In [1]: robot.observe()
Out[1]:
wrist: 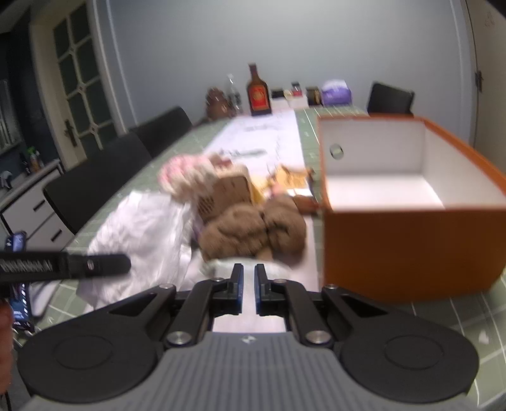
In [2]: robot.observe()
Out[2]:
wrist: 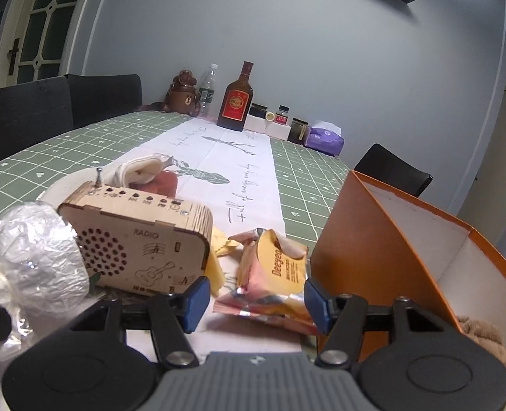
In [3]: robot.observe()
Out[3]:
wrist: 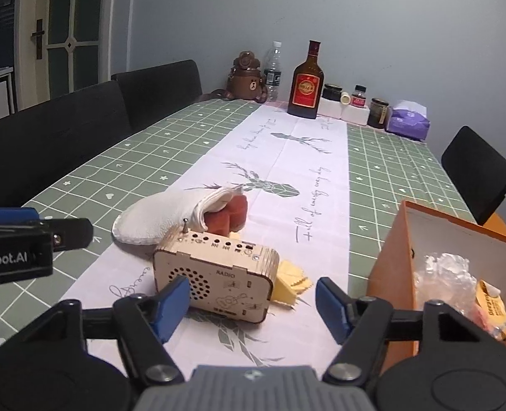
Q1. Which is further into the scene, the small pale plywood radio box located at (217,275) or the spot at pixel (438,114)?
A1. The spot at pixel (438,114), it's more distant.

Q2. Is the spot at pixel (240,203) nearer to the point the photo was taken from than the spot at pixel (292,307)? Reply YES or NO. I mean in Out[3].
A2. NO.

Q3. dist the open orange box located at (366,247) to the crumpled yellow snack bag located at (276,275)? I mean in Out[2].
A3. About 7.4 cm apart.

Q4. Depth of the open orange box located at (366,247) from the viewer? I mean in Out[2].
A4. Estimated at 17.3 cm.

